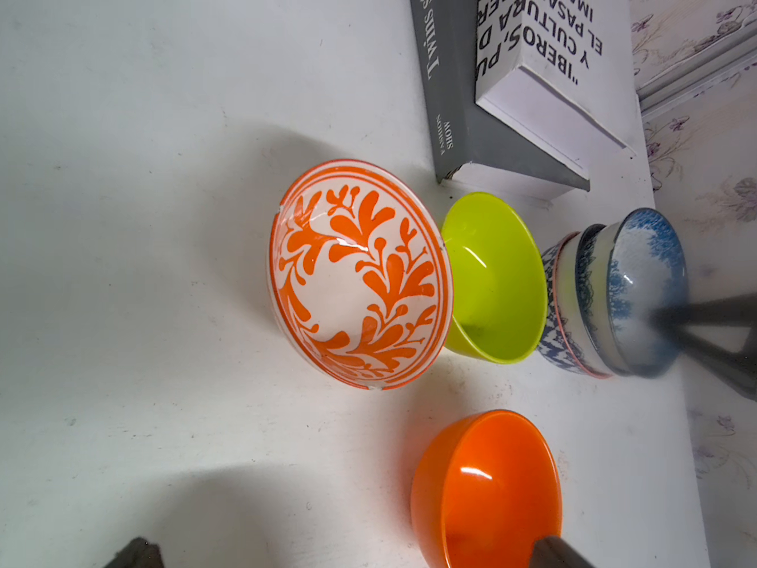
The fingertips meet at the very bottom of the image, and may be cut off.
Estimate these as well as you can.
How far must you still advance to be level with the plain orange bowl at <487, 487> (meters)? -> 0.139 m
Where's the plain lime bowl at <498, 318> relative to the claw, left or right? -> Right
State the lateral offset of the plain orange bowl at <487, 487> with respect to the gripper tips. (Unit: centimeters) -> Right: 9.9 cm
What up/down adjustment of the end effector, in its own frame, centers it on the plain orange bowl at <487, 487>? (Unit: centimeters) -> Down: 12.7 cm
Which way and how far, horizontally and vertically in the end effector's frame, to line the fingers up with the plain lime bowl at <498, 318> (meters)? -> Right: 0.117 m, down: 0.035 m
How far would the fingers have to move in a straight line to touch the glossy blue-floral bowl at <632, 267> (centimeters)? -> 34.9 cm
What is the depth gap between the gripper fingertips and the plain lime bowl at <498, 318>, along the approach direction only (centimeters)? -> 21.4 cm
